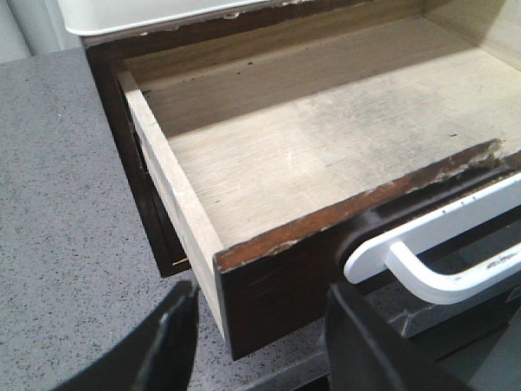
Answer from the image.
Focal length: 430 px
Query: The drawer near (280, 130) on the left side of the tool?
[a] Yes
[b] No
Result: [b]
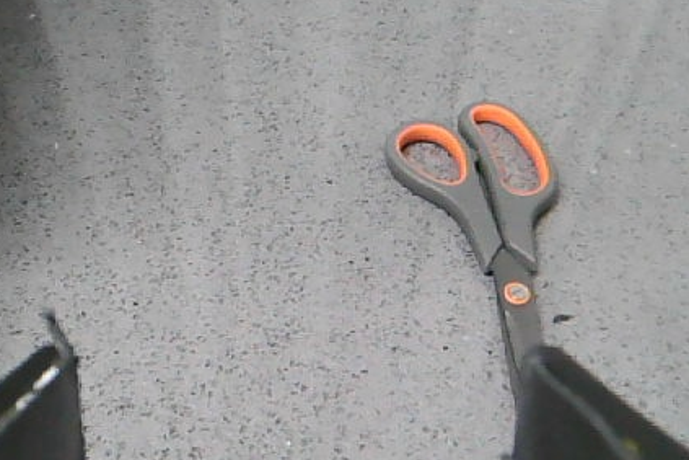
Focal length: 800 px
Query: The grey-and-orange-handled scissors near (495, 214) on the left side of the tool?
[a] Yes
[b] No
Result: [b]
